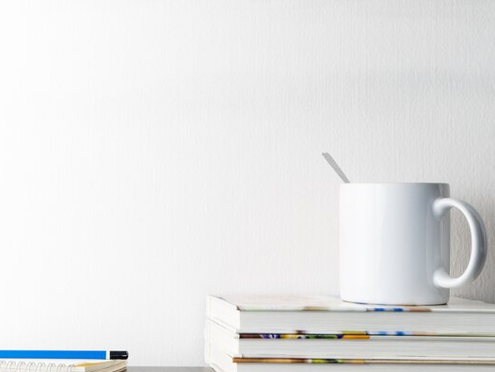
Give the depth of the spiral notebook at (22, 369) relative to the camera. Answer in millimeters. Approximately 896 mm.
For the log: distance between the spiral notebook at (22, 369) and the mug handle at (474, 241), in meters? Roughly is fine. Approximately 0.36 m.
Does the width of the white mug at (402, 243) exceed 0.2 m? No.
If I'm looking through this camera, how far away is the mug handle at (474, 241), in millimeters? Approximately 892 mm.
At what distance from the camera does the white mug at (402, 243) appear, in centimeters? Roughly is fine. Approximately 91 cm.
